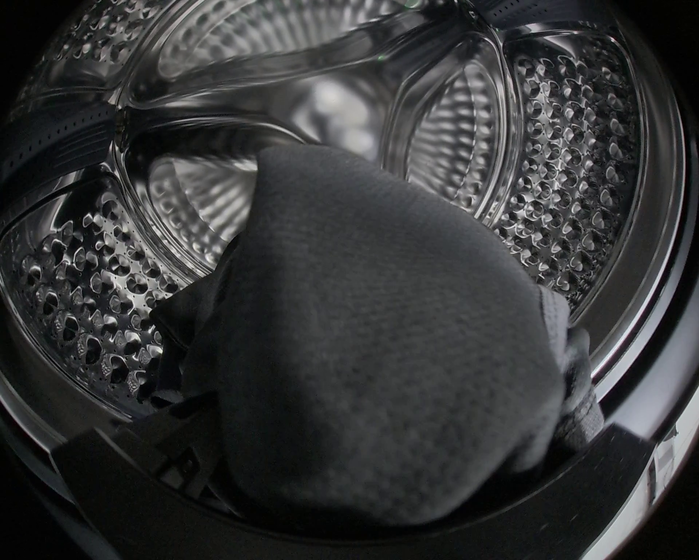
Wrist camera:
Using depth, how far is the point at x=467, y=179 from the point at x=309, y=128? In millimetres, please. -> My estimate is 229 millimetres.
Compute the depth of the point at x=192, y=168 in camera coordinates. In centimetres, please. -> It's about 14.8 centimetres away.
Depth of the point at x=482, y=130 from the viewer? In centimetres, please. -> It's roughly 18.0 centimetres from the lens.
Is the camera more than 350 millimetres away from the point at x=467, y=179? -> Nope.
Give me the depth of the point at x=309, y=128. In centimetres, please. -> 13.5 centimetres, roughly.
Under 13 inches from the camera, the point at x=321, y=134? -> Yep.
